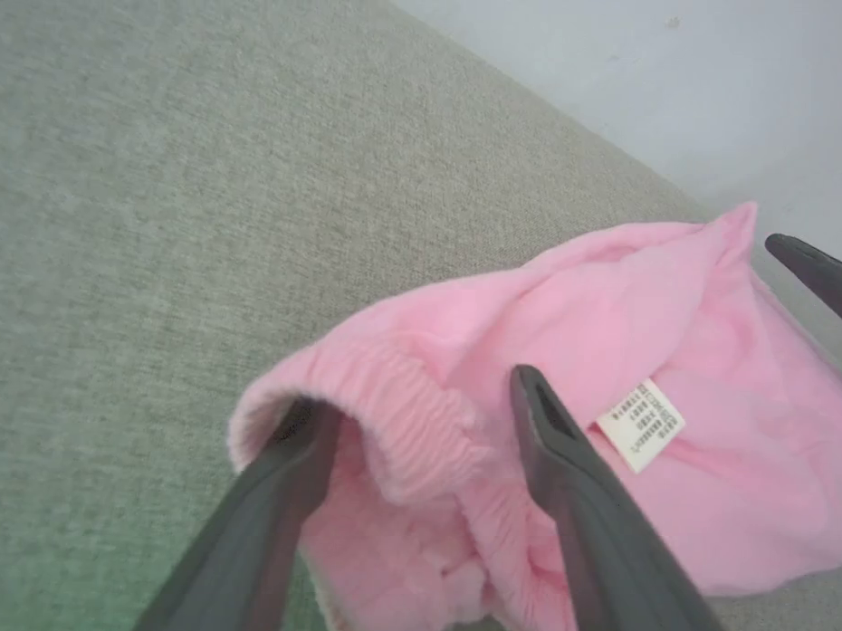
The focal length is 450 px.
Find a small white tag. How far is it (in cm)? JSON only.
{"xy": [641, 424], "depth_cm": 12.5}
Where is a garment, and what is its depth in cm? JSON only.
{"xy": [641, 304], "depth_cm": 14.3}
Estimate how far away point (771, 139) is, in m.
0.453
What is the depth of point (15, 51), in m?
0.108
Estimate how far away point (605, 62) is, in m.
0.390
